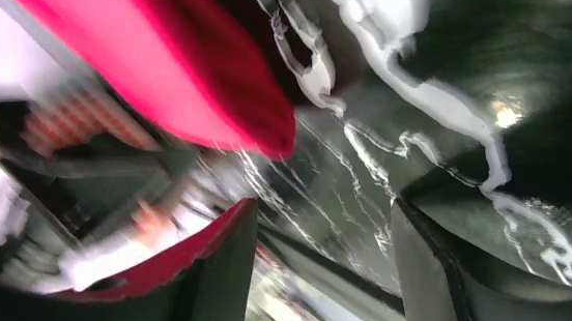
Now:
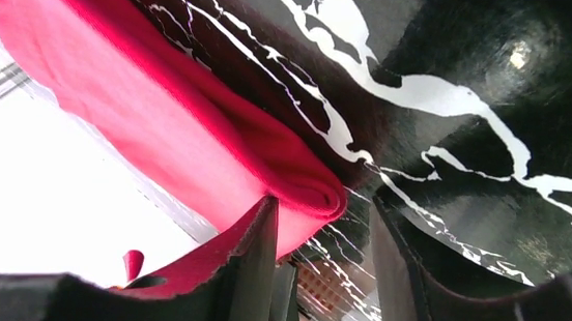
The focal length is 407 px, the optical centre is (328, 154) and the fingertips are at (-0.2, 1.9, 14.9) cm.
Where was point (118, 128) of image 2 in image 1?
out of view
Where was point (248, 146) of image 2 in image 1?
[207, 65]
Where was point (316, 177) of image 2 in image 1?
[275, 111]
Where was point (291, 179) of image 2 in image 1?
[254, 118]
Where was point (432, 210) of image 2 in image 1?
[382, 171]
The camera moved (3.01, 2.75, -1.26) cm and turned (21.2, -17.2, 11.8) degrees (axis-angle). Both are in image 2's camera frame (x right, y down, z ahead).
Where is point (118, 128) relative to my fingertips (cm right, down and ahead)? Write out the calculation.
Match in image 1: out of view, so can't triangulate
Estimated depth: about 25.6 cm
Right of the camera = (x - centre x) * depth / focal length = (118 - 328) * 25.6 / 407 = -13.2 cm
Down from the camera = (y - centre y) * depth / focal length = (128 - 154) * 25.6 / 407 = -1.6 cm
Offset = (right, down, depth) - fingertips = (-13.2, -1.6, 25.6) - (-0.2, 1.9, 14.9) = (-13.0, -3.5, 10.7) cm
If I closed now, would that point be between the fingertips? no
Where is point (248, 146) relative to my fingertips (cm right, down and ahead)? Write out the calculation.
Match in image 1: (207, 65)
Lens distortion: small
Without the rotation = (207, 65) rotated by (-21.2, 17.2, -11.8) degrees = (334, 231)
Disparity in x = 334 - 248 = 86 px
Pixels from centre = 334 - 328 = 6 px
Depth = (focal length * move right - pixels from centre * move ahead) / disparity = (407 * 3.01 - 6 * (-1.26)) / 86 = (1225.07 - (-7.56)) / 86 = 1232.63 / 86 = 14.3 cm
Right of the camera = (x - centre x) * depth / focal length = (248 - 328) * 14.3 / 407 = -2.8 cm
Down from the camera = (y - centre y) * depth / focal length = (146 - 154) * 14.3 / 407 = -0.3 cm
Offset = (right, down, depth) - fingertips = (-2.8, -0.3, 14.3) - (-0.2, 1.9, 14.9) = (-2.6, -2.2, -0.6) cm
If I closed now, would that point be between the fingertips? no
